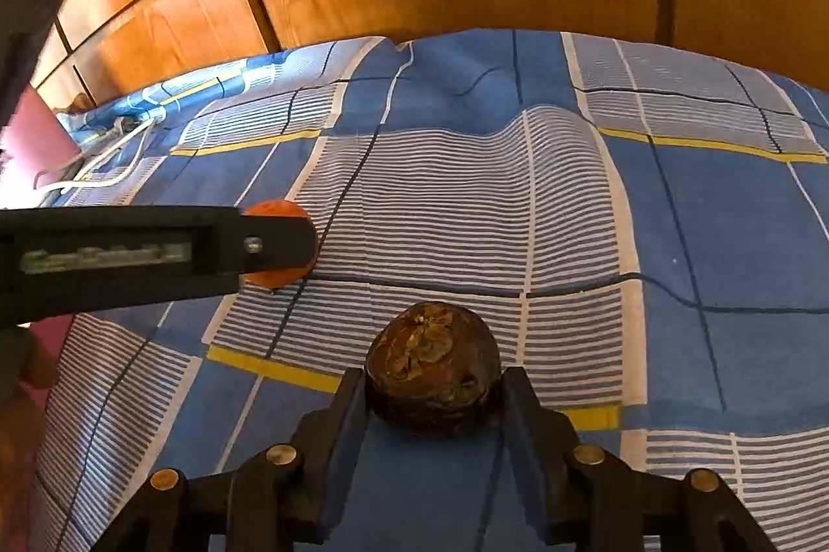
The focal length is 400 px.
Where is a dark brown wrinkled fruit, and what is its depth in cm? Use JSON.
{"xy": [433, 364], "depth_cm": 11.1}
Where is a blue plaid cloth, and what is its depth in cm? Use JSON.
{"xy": [715, 261], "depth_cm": 13.7}
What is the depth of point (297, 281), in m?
0.172
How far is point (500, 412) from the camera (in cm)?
11.8
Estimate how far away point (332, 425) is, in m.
0.087
